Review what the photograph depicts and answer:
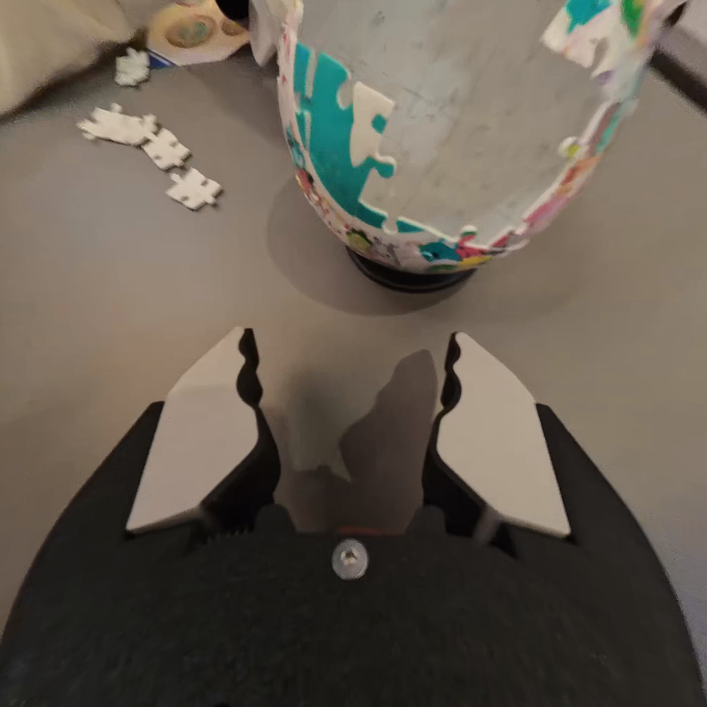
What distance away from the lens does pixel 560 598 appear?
1.78 inches

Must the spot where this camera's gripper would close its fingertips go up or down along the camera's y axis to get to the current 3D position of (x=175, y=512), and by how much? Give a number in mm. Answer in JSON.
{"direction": "down", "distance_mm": 42}

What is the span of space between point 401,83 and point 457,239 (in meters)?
0.046

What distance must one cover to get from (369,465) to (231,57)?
13.42 inches

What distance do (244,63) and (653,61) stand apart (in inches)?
12.56

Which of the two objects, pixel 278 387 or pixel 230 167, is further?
pixel 230 167

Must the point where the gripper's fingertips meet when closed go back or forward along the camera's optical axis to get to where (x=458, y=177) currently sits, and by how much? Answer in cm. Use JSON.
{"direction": "back", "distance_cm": 5.5}

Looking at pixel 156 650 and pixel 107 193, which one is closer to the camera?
pixel 156 650

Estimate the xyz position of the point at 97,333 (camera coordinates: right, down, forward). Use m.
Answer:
(-0.155, -0.012, 0.179)

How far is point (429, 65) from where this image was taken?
2.89 inches

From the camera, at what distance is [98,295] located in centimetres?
18.7

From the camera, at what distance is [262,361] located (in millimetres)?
168

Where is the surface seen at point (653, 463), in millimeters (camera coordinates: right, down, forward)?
(143, 52, 141)

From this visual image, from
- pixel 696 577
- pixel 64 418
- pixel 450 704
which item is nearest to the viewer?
pixel 450 704

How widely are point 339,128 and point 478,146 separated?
40mm

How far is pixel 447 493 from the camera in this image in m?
0.069

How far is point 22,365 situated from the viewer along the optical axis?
0.176 metres

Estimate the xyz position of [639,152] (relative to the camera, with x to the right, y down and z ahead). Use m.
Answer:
(0.191, -0.134, 0.198)

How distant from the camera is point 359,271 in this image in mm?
183

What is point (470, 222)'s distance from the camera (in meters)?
0.097

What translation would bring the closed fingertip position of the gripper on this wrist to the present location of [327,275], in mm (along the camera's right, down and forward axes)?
(-16, -38, 40)

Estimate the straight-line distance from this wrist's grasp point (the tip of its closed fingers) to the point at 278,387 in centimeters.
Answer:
5.4

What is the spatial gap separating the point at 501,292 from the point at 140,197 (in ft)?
0.823

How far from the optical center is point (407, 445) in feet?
0.494

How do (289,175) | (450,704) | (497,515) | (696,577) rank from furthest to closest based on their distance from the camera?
(289,175) > (696,577) > (497,515) > (450,704)

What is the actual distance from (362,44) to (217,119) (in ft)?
0.701

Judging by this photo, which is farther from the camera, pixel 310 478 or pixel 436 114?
pixel 310 478
